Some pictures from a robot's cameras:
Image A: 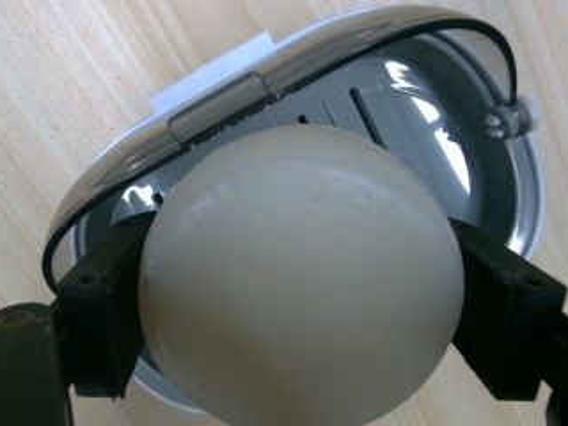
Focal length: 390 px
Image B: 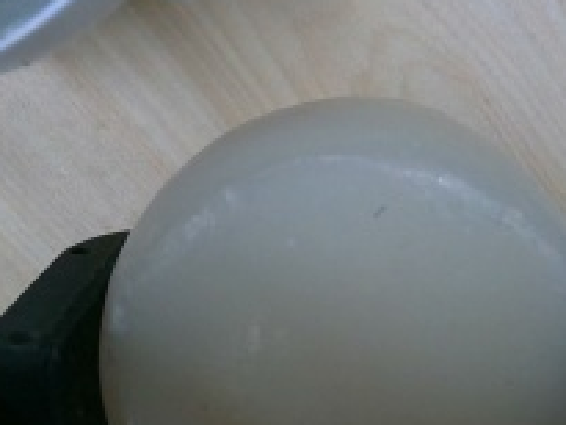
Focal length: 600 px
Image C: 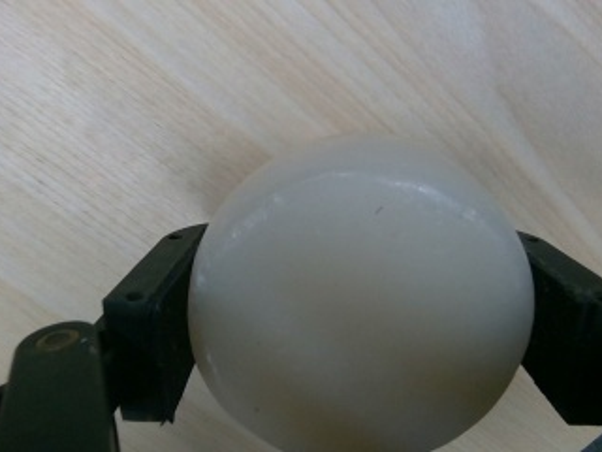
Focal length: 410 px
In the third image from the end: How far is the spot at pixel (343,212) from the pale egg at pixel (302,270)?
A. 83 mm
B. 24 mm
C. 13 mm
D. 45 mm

C

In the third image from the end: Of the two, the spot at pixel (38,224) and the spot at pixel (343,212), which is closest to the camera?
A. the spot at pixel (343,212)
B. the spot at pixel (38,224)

A

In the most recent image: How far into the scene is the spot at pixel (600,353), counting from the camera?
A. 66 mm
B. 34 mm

A

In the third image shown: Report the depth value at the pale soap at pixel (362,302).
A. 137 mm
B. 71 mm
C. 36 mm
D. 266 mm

B

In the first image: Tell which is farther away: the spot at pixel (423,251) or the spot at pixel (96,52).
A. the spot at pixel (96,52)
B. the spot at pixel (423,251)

A

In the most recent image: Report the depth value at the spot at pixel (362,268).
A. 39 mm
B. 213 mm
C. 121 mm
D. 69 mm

D

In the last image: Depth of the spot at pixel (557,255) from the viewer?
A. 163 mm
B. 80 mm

B

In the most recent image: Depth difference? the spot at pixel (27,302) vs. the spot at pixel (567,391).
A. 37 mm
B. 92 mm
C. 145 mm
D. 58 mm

D

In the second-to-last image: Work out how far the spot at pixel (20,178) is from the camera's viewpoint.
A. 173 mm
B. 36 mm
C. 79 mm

A

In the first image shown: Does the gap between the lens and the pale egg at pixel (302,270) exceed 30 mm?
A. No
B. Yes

B

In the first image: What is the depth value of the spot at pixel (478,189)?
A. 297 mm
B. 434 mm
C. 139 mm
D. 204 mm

C

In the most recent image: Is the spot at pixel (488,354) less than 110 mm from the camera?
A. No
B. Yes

B

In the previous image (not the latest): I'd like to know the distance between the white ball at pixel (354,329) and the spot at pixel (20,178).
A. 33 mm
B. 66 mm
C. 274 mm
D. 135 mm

D

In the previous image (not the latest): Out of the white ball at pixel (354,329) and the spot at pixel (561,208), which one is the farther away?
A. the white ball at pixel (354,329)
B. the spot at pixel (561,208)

B

